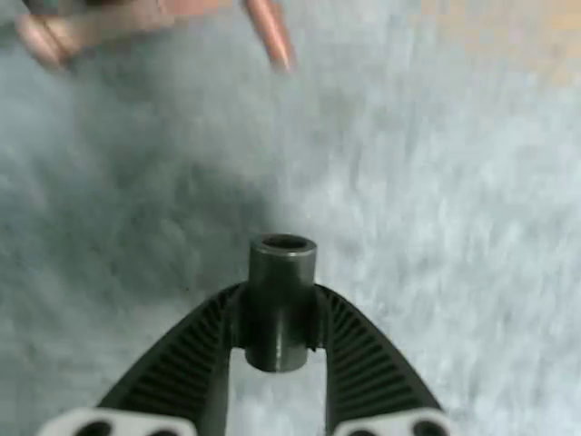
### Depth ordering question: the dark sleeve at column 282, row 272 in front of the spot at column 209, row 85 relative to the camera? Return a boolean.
True

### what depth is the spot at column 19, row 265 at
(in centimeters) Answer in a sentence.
The spot at column 19, row 265 is at a depth of 13.8 centimeters.

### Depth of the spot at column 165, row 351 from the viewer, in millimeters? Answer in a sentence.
The camera is separated from the spot at column 165, row 351 by 90 millimeters.

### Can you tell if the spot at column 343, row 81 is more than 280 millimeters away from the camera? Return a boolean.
False

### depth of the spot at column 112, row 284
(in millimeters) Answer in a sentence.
Along the camera's viewing axis, the spot at column 112, row 284 is 141 millimeters out.

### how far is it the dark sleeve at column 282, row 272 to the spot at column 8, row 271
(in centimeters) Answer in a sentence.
Taking depth into account, the dark sleeve at column 282, row 272 and the spot at column 8, row 271 are 10.0 centimeters apart.

